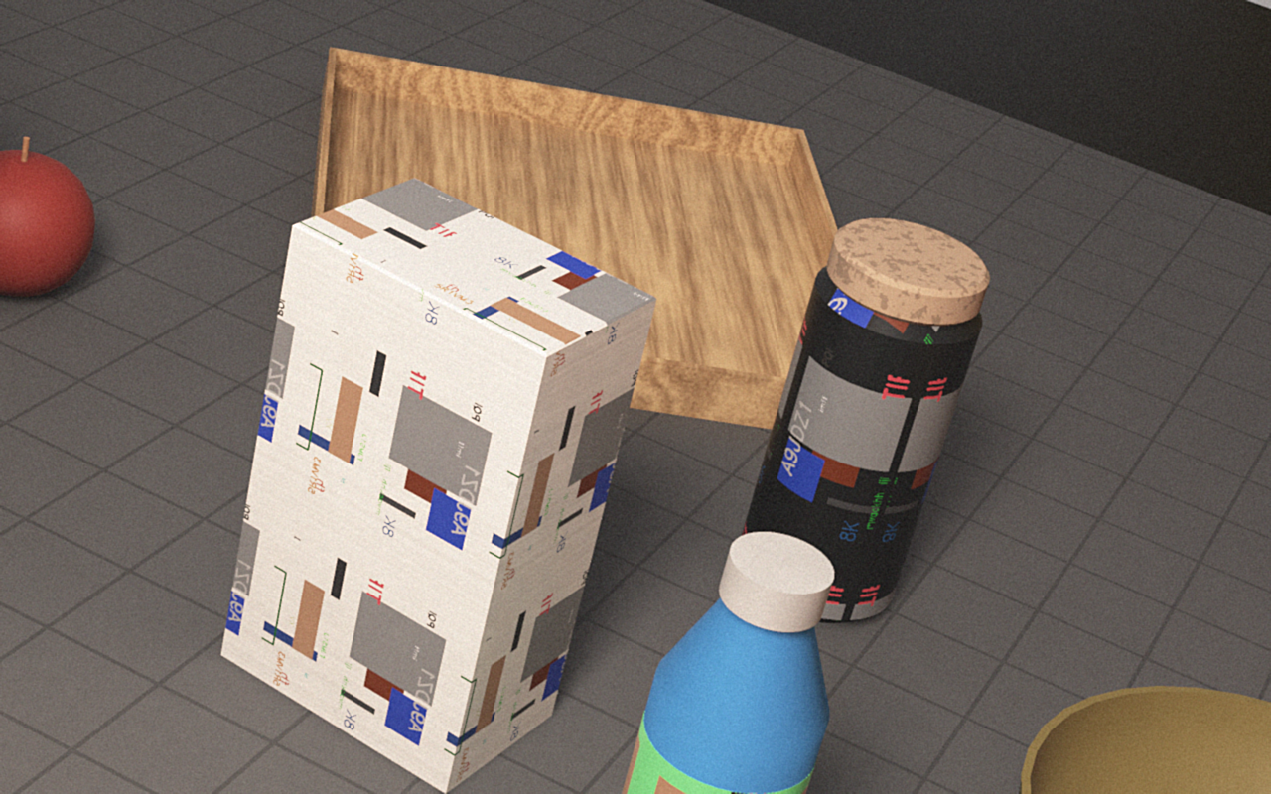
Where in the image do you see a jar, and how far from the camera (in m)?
[870,403], 0.872 m

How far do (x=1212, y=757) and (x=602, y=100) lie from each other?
0.560 m

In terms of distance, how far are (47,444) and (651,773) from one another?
0.338 m

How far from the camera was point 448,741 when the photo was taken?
779 mm

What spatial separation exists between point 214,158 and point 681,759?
1.899ft

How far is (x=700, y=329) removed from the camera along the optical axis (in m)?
1.113

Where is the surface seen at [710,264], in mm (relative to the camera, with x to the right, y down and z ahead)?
(37, -65, 1176)

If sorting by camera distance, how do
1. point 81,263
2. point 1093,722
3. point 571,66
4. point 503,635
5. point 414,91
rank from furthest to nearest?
point 571,66, point 414,91, point 81,263, point 1093,722, point 503,635

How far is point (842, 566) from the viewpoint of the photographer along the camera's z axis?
90.6 centimetres

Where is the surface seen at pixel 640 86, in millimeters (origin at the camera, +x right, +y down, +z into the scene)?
(3, -177, 1367)

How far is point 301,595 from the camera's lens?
0.794 meters

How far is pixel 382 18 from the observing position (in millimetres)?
1371

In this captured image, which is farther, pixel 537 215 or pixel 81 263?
pixel 537 215

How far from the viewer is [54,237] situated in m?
0.979

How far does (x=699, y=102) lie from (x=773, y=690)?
744 mm

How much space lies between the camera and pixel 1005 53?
447.5cm

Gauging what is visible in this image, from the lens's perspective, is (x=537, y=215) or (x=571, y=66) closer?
(x=537, y=215)

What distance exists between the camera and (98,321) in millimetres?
1004
